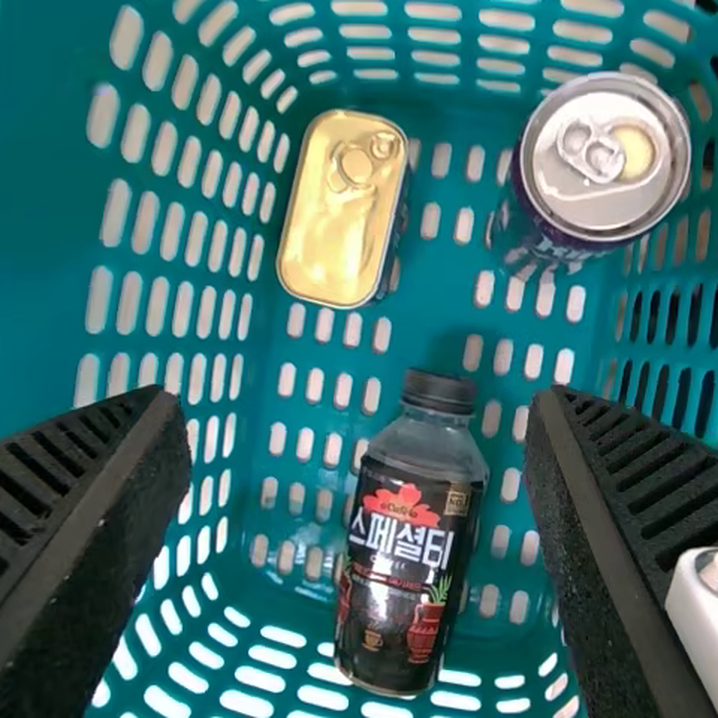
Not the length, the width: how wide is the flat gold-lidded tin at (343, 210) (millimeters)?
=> I'd say 57 mm.
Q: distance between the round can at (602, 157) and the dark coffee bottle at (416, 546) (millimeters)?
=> Somewhere around 193 mm.
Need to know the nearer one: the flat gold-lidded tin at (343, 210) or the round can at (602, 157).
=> The nearer one is the round can.
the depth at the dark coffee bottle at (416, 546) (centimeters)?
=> The camera is 28.3 cm from the dark coffee bottle at (416, 546).
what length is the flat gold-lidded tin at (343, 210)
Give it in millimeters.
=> Roughly 102 mm.
